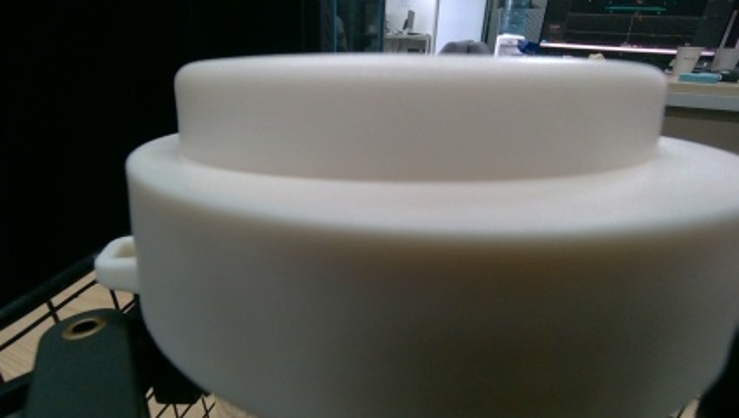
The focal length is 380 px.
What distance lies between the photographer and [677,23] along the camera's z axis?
1380 millimetres

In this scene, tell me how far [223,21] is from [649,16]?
151.4 cm

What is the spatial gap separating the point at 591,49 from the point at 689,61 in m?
0.31

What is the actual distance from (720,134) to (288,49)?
4.317ft

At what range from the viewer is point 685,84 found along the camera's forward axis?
1.12 m

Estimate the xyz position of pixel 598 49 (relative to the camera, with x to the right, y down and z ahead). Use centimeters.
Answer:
(89.3, -62.1, 145.0)

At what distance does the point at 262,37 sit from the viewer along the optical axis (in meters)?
1.14

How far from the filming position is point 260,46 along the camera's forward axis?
1.15 m

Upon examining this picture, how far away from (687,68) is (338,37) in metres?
1.23

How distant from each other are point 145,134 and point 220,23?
1.348 feet

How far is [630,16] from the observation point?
1412mm

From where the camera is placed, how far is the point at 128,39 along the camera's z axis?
1011 mm

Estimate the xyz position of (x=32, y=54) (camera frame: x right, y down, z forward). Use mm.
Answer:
(-733, -339, 821)

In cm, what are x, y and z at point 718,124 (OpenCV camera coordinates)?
(103.9, -25.3, 111.2)

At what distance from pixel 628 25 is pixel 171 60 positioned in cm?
162.6

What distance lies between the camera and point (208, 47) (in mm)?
1173

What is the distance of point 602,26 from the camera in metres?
1.45

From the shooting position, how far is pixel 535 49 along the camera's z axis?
1517mm
